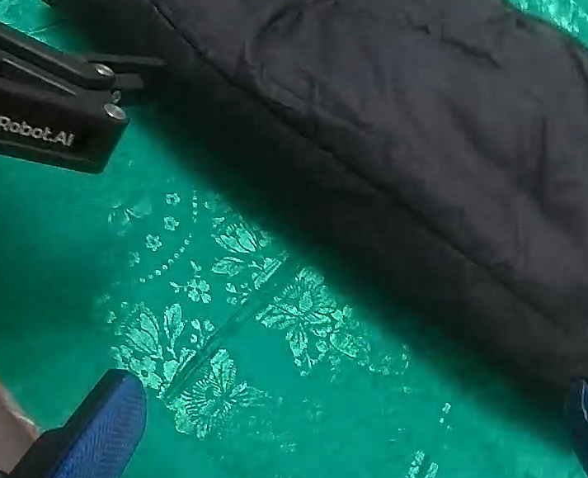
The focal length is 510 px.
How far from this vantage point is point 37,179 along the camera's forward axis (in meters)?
0.246

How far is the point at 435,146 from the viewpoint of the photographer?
205 millimetres

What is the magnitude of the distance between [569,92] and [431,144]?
0.090 metres

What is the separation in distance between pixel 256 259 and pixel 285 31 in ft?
0.382

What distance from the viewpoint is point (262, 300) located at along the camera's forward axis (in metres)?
0.258

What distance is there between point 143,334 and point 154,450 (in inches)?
2.24

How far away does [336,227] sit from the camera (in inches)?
9.63

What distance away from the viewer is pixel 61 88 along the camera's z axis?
12.9 centimetres

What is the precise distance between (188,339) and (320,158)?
10.8 centimetres

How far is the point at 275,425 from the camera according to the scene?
0.772ft

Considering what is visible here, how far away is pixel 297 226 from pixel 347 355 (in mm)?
74

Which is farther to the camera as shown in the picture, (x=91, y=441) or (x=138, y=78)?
(x=138, y=78)

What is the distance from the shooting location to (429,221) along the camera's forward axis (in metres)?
0.211

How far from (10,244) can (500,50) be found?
0.879 ft

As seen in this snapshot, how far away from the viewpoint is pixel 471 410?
265 millimetres

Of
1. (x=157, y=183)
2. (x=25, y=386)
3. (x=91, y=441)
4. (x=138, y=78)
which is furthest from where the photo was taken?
(x=157, y=183)

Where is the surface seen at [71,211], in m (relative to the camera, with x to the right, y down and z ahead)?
(-0.116, -0.013, 0.246)

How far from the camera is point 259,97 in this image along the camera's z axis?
0.219m

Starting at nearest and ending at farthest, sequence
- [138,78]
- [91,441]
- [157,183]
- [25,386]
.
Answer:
[91,441], [138,78], [25,386], [157,183]

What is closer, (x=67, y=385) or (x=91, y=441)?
(x=91, y=441)

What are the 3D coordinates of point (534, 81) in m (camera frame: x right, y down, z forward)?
(0.117, -0.078, 0.220)

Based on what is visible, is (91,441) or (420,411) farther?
(420,411)

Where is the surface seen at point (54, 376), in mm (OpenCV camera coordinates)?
(-115, 65, 215)
